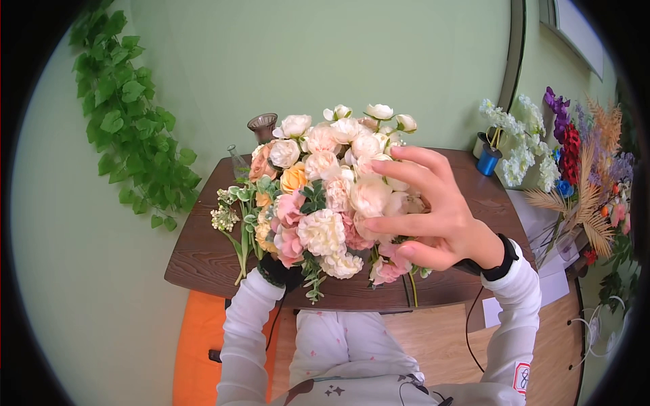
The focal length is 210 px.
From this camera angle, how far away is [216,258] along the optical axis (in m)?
0.524

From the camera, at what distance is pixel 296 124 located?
22.6 cm

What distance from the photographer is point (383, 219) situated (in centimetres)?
17.3

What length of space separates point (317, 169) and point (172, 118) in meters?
0.613

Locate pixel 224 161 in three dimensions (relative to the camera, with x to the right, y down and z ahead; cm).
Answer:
(-47.3, -23.0, 84.1)

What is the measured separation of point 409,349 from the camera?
88.7 centimetres

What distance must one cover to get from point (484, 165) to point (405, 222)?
2.318ft

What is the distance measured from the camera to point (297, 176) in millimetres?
236

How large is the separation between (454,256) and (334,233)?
0.116m

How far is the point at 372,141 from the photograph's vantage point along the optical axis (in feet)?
0.754

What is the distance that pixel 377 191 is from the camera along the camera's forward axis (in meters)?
0.189

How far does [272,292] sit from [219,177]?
0.658 meters

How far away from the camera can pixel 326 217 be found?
0.611ft

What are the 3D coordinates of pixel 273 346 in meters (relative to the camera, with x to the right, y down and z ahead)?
(-0.305, 0.742, 0.946)

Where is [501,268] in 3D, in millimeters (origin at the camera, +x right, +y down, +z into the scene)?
(212, 69, 183)

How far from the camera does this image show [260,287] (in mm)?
321

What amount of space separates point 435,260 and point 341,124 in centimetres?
18.0
